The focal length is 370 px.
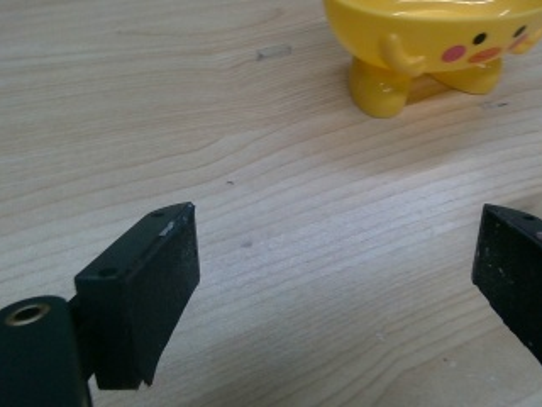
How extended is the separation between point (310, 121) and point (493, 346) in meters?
0.124

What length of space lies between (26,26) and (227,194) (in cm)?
16.2

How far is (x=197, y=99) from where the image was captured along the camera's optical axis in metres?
0.189

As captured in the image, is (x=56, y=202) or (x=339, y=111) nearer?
(x=56, y=202)

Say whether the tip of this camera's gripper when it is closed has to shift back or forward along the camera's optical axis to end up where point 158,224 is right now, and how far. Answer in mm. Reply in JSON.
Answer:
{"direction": "back", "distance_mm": 27}

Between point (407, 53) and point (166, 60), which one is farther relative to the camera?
point (166, 60)

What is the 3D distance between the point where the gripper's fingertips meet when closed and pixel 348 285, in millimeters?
36

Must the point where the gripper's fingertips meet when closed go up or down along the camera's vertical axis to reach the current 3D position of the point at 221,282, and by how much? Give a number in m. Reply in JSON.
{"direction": "down", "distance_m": 0.022}

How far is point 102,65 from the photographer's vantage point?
0.201 metres

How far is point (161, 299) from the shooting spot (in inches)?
3.08

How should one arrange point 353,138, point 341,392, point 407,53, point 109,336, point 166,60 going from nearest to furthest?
1. point 109,336
2. point 341,392
3. point 407,53
4. point 353,138
5. point 166,60

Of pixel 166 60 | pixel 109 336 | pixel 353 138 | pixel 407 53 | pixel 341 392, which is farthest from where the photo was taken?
pixel 166 60

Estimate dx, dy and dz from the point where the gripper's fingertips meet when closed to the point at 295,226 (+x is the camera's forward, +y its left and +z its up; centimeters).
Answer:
(3.9, 0.9, -0.2)

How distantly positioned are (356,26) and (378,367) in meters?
0.130

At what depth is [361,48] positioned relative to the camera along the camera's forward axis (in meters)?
0.155

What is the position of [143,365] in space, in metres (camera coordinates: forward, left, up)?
(0.071, 0.024, -0.030)

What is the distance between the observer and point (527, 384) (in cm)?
11.9

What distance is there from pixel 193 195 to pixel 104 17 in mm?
140

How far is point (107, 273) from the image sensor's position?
0.068 m

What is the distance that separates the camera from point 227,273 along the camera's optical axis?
14.0cm

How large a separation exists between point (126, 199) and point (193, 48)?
10.2 cm

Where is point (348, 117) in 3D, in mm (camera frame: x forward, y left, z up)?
(184, -39, 43)

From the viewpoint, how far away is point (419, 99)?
0.193 m

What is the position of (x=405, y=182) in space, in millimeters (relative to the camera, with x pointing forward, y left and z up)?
(163, -62, 10)

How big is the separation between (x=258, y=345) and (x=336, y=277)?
3.8 centimetres

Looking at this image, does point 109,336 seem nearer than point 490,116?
Yes

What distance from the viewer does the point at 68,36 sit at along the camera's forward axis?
0.213 metres
